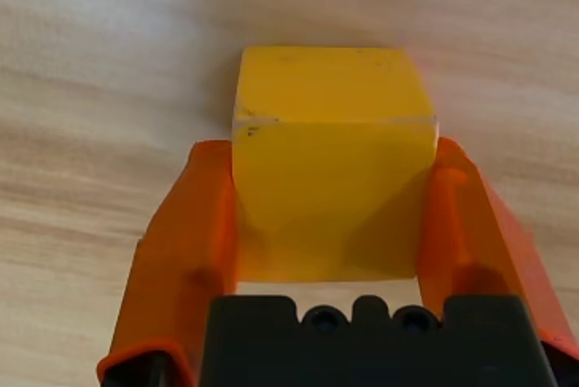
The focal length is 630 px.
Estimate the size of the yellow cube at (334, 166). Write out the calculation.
Actual span ≈ 5.3 cm
Edges: (334, 48), (334, 279)
Span in the image = 279 - 48 = 231 px
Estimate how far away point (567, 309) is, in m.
0.199
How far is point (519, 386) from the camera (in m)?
0.071
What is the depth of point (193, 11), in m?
0.146
